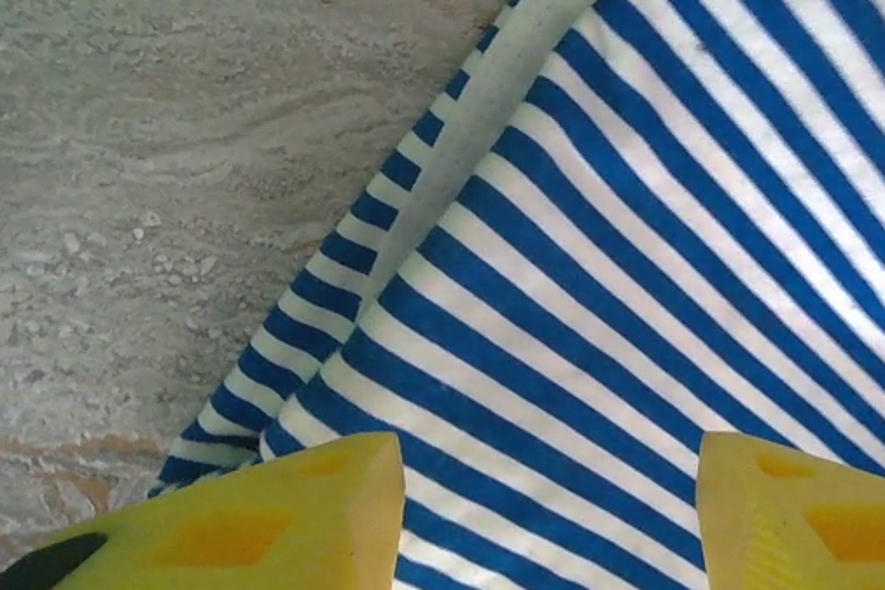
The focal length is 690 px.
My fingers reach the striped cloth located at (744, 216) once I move 3.6 centimetres right, 1.6 centimetres up and 4.6 centimetres forward.
